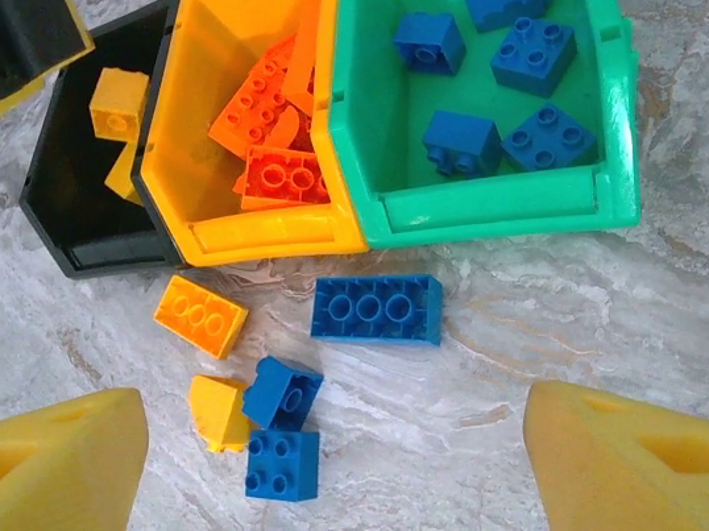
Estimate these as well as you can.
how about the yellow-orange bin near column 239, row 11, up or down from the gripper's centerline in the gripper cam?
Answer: up
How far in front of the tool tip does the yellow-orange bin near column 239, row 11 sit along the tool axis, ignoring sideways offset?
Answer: 301 mm
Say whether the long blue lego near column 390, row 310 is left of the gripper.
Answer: no
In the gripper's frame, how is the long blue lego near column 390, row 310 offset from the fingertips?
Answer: right 29 mm, then down 78 mm, then forward 139 mm
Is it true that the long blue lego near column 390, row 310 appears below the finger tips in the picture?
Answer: no
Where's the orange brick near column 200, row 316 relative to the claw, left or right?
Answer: left
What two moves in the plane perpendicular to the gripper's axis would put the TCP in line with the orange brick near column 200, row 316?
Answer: left 80 mm, then down 120 mm
